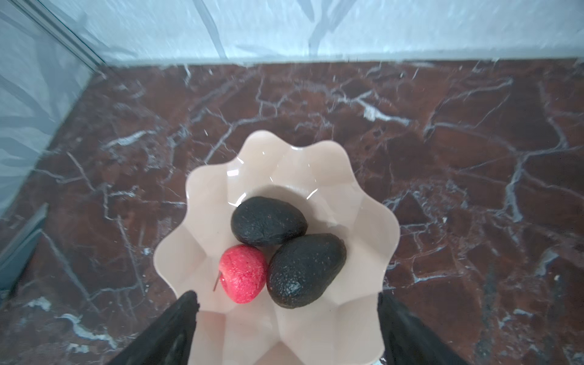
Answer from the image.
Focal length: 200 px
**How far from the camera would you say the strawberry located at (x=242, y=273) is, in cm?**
about 21.2 cm

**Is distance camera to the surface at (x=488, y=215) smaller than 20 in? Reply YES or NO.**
YES

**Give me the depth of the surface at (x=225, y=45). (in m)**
about 0.439 m

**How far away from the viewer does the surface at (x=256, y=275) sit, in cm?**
about 21.7 cm

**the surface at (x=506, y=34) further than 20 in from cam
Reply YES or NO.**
NO

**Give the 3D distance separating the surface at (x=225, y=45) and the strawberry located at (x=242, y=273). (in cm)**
about 43.5 cm

